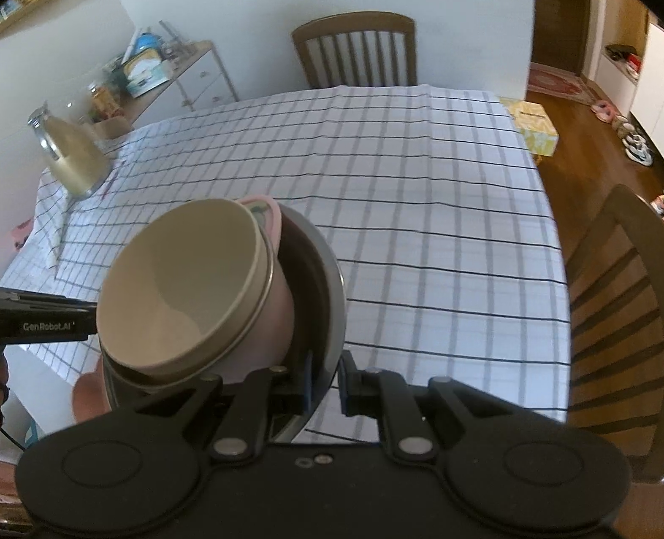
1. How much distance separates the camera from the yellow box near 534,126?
around 906 millimeters
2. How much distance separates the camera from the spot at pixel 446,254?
around 340 millimeters
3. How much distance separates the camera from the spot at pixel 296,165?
around 471 millimeters
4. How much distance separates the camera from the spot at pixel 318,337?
around 141 millimeters
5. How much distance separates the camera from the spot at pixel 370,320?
around 320 millimeters
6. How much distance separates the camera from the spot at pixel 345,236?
around 380 millimeters
